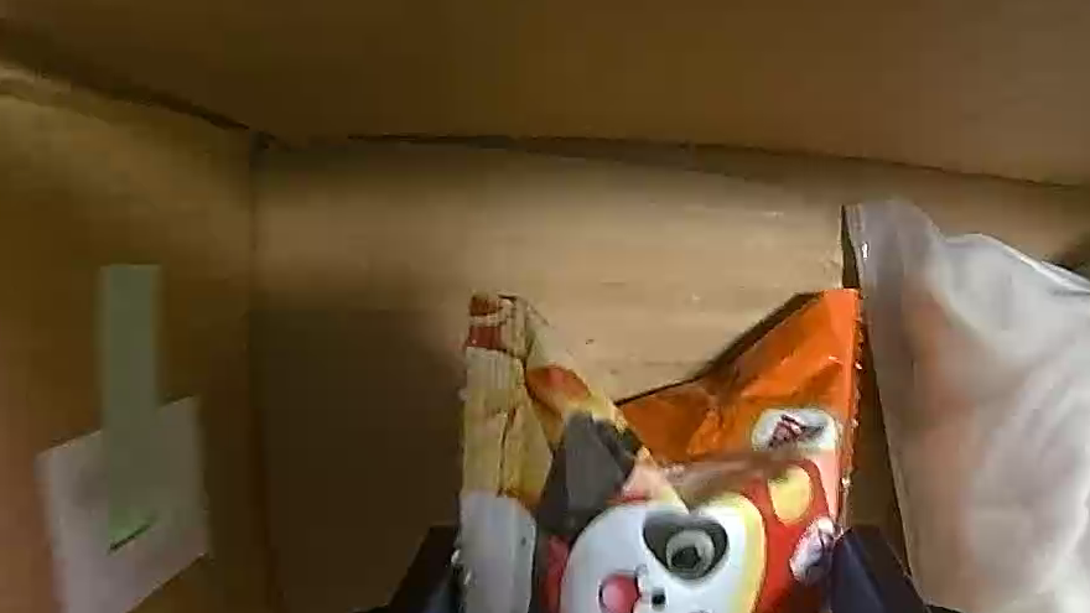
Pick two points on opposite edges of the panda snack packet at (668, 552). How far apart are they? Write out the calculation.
Actual size ≈ 5.5 cm
Edges: (461, 543), (825, 559)
Apparent size = sqrt((825 - 461)^2 + (559 - 543)^2) = 364 px
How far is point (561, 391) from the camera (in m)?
0.109
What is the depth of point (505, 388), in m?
0.110
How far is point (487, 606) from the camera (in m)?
0.104
